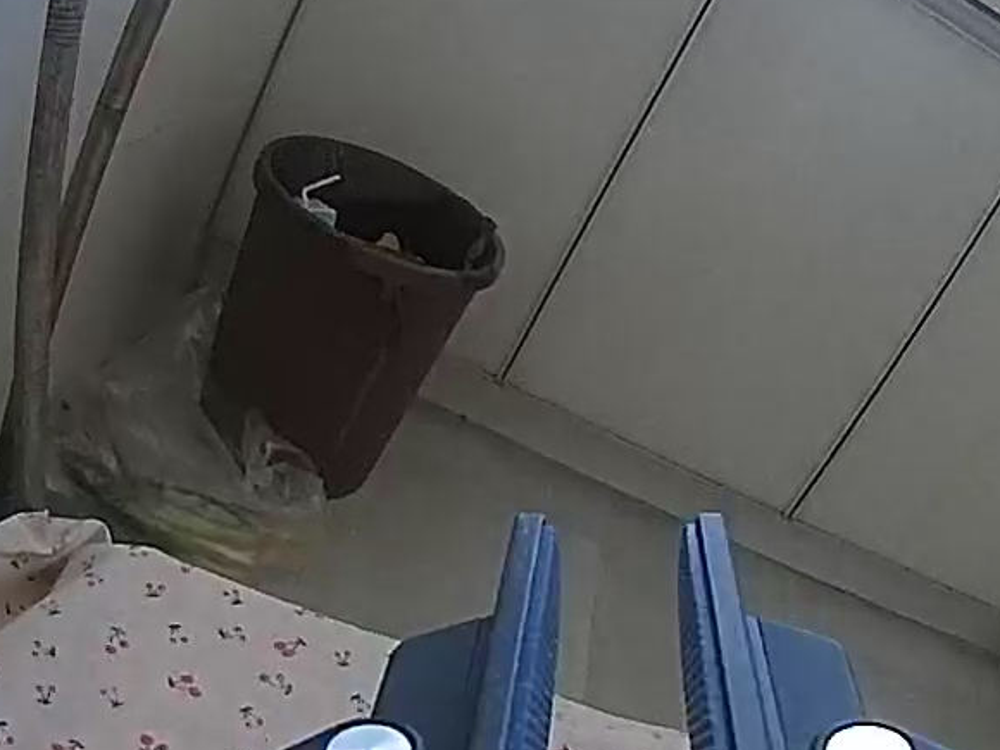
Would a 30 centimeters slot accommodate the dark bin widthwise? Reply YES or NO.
YES

